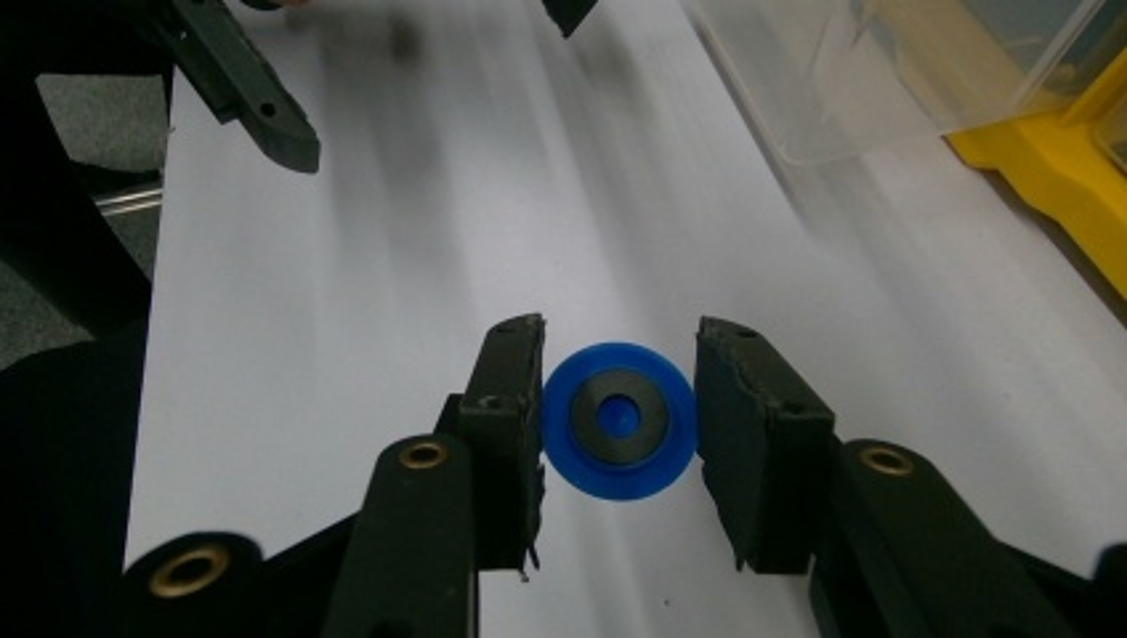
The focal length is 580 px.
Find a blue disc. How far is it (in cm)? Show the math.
Location: (620, 405)
Edge pixels: (619, 344), (619, 498)
Apparent size = 498 - 344 = 154 px
Actual size ~ 2.3 cm
Distance from the camera = focal length * actual size / apparent size = 580 * 2.3 / 154 = 8.7 cm
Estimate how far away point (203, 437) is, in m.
0.165
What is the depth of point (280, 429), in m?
0.165
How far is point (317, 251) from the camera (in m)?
0.195
